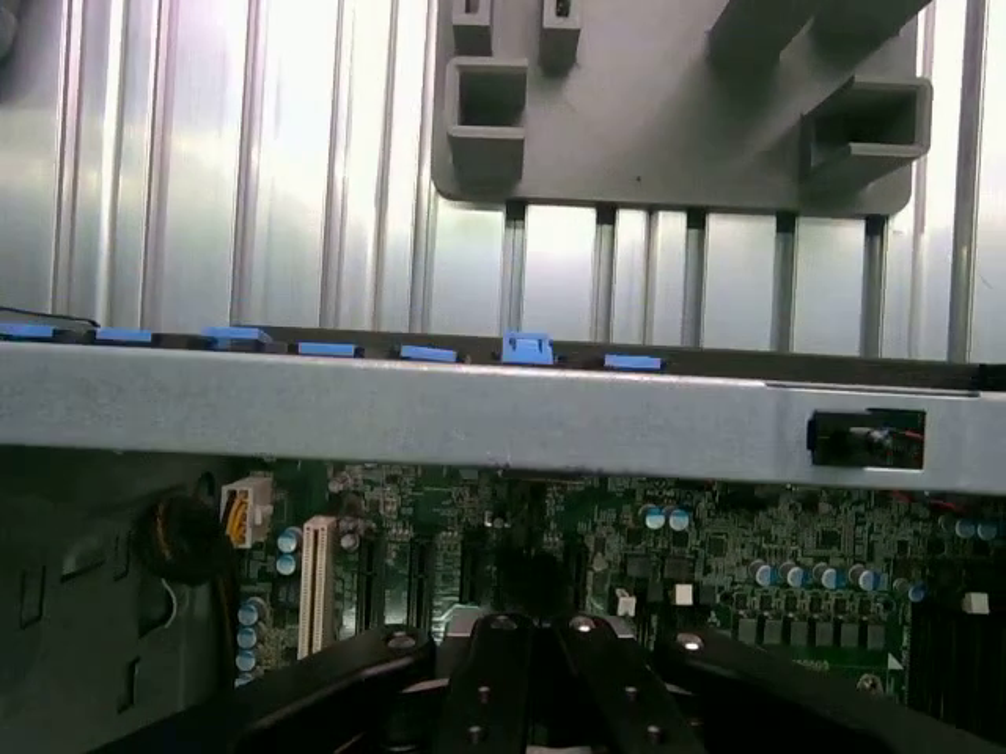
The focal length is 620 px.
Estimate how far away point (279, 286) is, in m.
0.273
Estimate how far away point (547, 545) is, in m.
0.251
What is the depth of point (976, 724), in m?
0.246
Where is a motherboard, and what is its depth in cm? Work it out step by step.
Position in the image: (811, 574)
Opposite edges: (240, 570), (931, 588)
Span in the image = √((931 − 240)² + (588 − 570)²) = 691 px
Real span ≈ 28.1 cm
Depth = focal length × real span / span in the image = 620 × 28.1 / 691 = 25.2 cm
